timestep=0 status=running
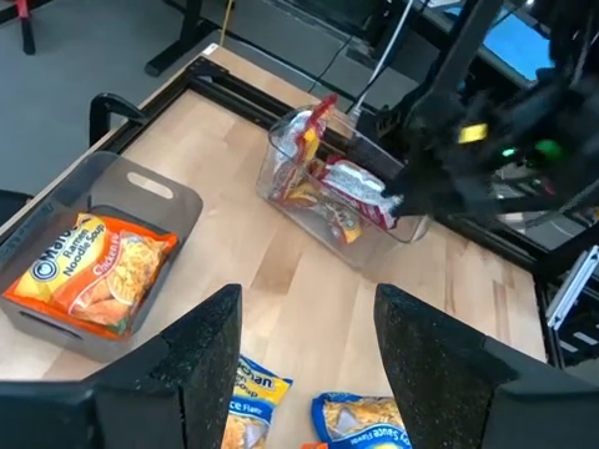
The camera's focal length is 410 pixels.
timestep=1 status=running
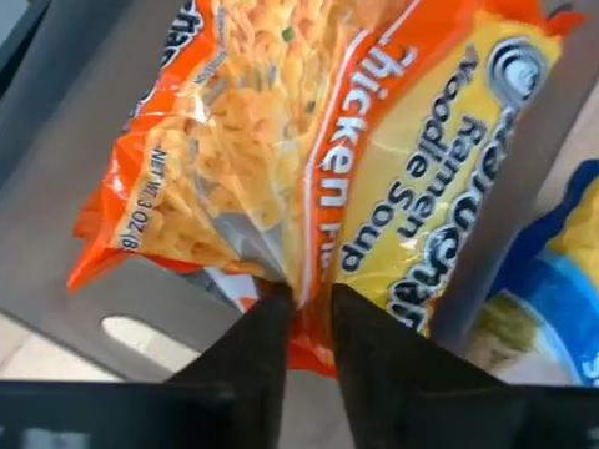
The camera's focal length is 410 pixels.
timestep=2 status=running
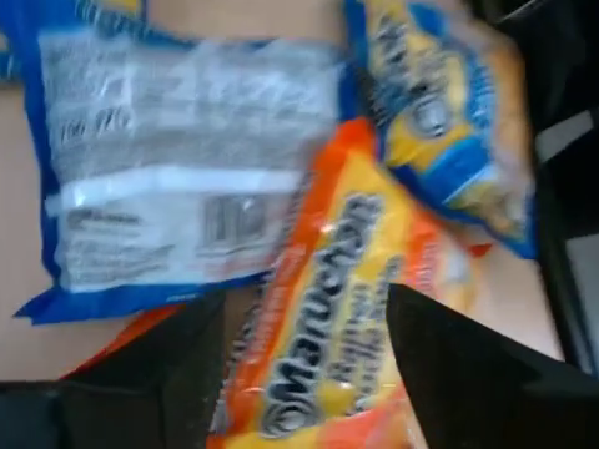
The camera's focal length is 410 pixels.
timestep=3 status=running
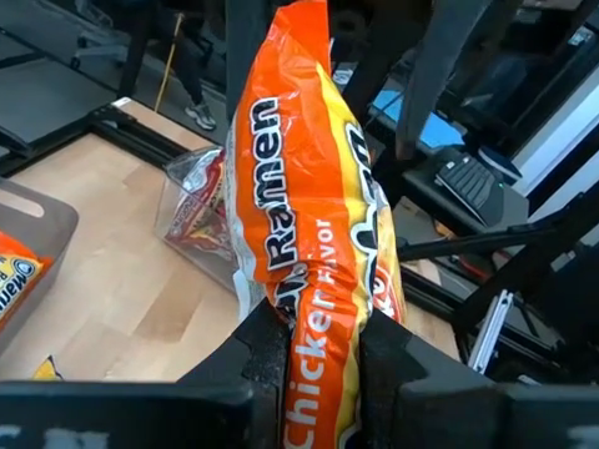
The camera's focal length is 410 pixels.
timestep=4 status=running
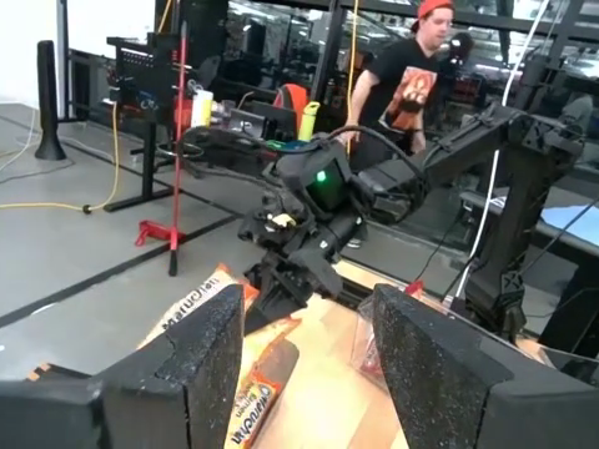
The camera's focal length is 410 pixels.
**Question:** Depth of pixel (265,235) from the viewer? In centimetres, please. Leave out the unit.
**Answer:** 45.4

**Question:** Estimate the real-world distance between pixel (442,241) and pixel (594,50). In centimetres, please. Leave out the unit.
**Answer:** 161.4

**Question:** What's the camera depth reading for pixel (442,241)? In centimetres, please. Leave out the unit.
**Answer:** 330.4

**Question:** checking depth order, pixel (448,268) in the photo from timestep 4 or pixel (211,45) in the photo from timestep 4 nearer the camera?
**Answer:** pixel (448,268) in the photo from timestep 4

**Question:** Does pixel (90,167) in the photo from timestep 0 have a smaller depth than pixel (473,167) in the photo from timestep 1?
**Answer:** No

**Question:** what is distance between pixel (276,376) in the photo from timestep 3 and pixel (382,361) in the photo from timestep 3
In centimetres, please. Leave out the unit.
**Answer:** 1.8

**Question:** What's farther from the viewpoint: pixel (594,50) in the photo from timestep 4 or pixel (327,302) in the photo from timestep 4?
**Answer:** pixel (594,50) in the photo from timestep 4

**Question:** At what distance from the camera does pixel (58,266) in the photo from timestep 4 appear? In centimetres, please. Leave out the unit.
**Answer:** 205.7

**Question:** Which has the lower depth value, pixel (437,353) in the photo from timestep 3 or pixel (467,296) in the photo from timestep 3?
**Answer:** pixel (437,353) in the photo from timestep 3

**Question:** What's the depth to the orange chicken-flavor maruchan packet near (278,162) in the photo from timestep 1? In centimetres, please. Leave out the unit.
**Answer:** 10.1

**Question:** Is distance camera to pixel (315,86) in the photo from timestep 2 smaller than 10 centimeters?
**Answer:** No

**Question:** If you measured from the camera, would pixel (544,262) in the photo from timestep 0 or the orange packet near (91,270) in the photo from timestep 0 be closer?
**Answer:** orange packet near (91,270) in the photo from timestep 0

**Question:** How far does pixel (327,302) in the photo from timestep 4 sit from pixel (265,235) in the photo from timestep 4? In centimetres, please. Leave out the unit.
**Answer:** 39.6

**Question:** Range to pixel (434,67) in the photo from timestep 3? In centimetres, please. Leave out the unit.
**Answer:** 13.8

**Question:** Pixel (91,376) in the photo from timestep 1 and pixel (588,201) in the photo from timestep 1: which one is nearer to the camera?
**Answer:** pixel (588,201) in the photo from timestep 1

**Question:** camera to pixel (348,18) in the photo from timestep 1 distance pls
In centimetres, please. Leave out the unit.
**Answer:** 10.1

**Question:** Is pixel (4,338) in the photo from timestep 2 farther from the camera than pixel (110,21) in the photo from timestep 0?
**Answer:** No

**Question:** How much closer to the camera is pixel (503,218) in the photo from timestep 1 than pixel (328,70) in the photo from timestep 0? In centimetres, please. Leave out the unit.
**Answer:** 258.0

